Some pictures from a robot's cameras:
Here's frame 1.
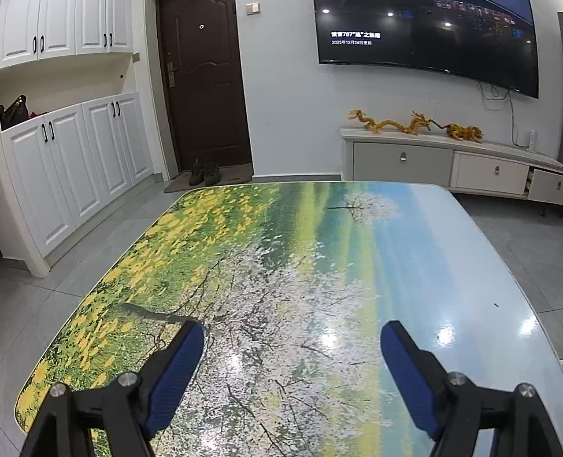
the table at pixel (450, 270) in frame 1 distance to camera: 0.280 m
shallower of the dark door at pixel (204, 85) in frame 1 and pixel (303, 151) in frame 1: pixel (303, 151) in frame 1
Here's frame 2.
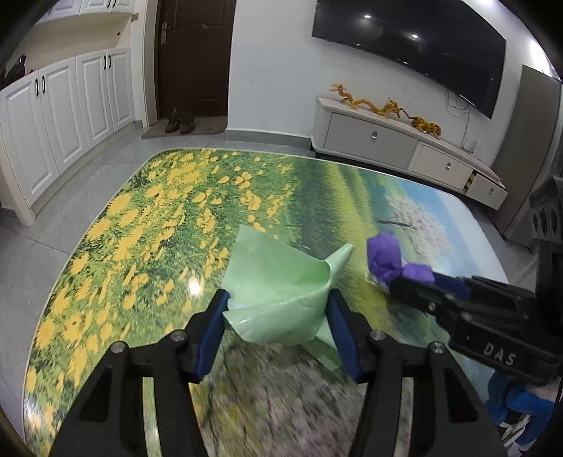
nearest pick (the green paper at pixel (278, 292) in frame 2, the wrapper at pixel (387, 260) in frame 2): the green paper
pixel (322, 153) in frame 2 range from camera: 1.224 m
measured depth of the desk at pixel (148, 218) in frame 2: 0.195 m
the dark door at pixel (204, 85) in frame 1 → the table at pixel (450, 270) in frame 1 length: 2.458 m
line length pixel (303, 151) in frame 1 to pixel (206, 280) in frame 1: 1.508 m
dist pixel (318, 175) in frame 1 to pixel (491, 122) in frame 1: 1.290 m
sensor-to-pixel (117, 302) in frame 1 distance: 0.291 m
